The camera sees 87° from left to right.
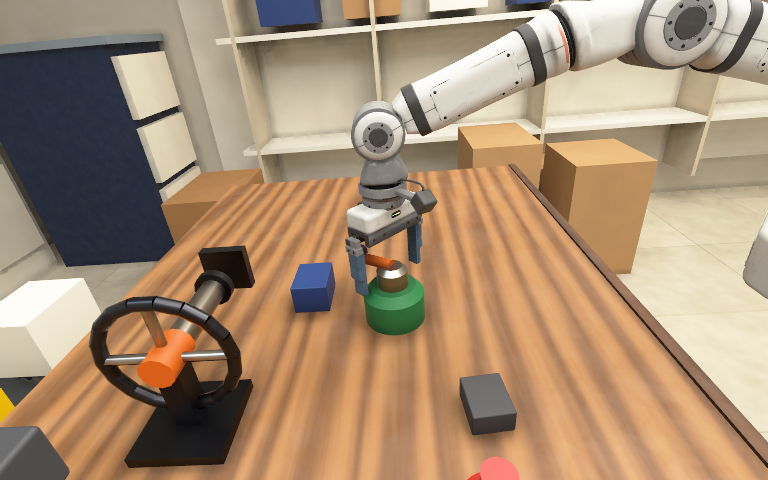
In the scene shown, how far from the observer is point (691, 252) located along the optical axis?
2285 millimetres

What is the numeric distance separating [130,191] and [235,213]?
5.923 ft

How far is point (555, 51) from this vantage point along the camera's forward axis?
472mm

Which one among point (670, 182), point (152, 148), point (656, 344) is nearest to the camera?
point (656, 344)

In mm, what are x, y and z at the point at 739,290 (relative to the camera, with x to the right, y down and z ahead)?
(1729, 246, 1958)

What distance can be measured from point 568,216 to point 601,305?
150.4cm

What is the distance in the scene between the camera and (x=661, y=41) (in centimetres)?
45.9

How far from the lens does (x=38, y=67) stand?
84.41 inches

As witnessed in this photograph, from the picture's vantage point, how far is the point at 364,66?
2.639m

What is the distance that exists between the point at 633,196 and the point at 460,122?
1245mm

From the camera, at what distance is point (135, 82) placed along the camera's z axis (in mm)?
2275

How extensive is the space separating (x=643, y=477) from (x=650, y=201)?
3.061 metres

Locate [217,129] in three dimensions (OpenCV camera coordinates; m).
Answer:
(-1.175, -0.780, 2.843)

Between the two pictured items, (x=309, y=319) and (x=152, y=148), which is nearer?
(x=309, y=319)

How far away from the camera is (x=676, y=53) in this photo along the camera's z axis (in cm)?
46.5

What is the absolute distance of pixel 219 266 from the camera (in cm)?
60.4

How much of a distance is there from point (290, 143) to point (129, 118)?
35.87 inches

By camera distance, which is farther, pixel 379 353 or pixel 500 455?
pixel 379 353

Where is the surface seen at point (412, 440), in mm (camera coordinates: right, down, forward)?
(32, 227, 457)

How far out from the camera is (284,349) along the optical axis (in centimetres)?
60.6

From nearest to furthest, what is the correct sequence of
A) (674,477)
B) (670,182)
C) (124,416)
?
(674,477), (124,416), (670,182)

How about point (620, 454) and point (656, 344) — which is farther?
point (656, 344)

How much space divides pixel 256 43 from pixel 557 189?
205.0 cm
